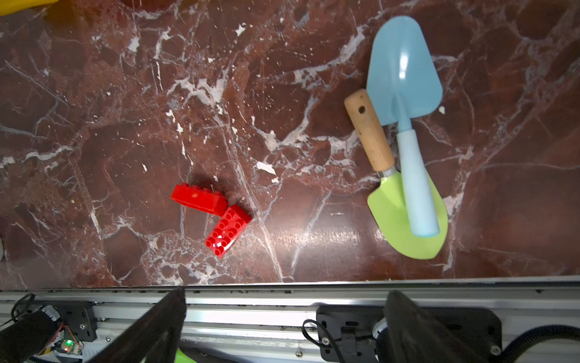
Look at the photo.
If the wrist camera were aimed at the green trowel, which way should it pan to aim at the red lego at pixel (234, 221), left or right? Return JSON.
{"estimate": "left"}
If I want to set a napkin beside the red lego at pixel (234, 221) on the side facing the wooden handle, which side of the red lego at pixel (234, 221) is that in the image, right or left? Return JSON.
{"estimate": "right"}
